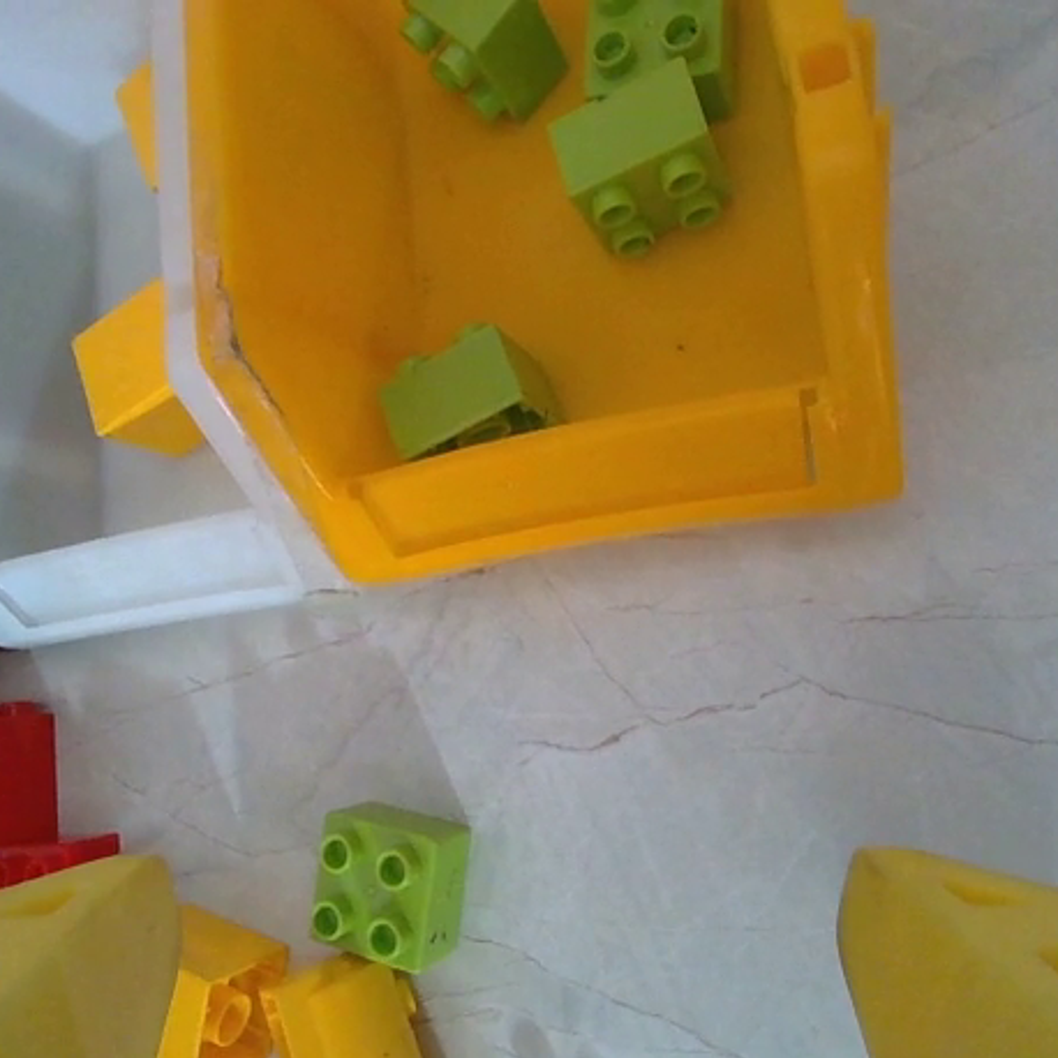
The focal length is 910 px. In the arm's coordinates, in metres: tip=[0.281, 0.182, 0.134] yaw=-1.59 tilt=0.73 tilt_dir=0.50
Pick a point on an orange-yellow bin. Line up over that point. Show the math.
Orange-yellow bin: at (571, 497)
Spot straight below the gripper: (726, 791)
Gap right in the picture ≈ -0.020 m
Gap up in the picture ≈ 0.061 m
Picture right, in the arm's axes = (cos(yaw), sin(yaw)) = (cos(-1.59), sin(-1.59)) = (-0.019, -1.000)
Picture up, in the arm's axes = (-sin(yaw), cos(yaw)) = (1.000, -0.019)
Move = gap right × picture right + gap up × picture up = -0.020 × (-0.019, -1.000) + 0.061 × (1.000, -0.019) = (0.061, 0.019) m
New position = tip + move = (0.281, 0.182) + (0.061, 0.019) = (0.342, 0.201) m
Length of the move = √(0.061² + 0.019²) = 0.064 m
Lined up before the move (within 0.02 m)? 0.064 ≥ 0.02, so no
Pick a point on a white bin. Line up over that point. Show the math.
White bin: at (132, 578)
Spot straight below the gripper: (726, 791)
Gap right in the picture ≈ -0.139 m
Gap up in the picture ≈ 0.052 m
Picture right, in the arm's axes = (cos(yaw), sin(yaw)) = (cos(-1.59), sin(-1.59)) = (-0.019, -1.000)
Picture up, in the arm's axes = (-sin(yaw), cos(yaw)) = (1.000, -0.019)
Move = gap right × picture right + gap up × picture up = -0.139 × (-0.019, -1.000) + 0.052 × (1.000, -0.019) = (0.055, 0.138) m
New position = tip + move = (0.281, 0.182) + (0.055, 0.138) = (0.336, 0.320) m
Length of the move = √(0.055² + 0.138²) = 0.149 m
Lined up before the move (within 0.02 m)? 0.149 ≥ 0.02, so no
